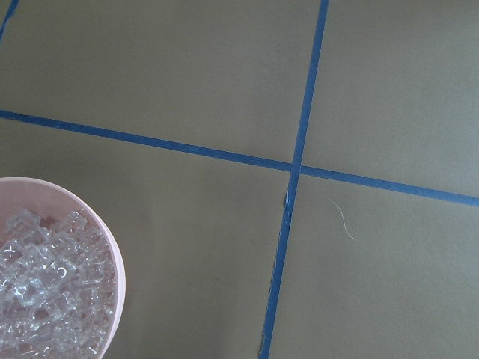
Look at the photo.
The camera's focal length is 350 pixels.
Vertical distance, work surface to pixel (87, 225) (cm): 4.2
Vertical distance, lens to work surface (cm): 39.2
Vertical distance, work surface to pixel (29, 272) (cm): 4.9
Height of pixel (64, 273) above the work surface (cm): 4.6
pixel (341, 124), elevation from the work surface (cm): 0.0
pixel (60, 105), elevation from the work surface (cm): 0.0
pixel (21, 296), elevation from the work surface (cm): 4.9
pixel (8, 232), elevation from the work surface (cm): 3.9
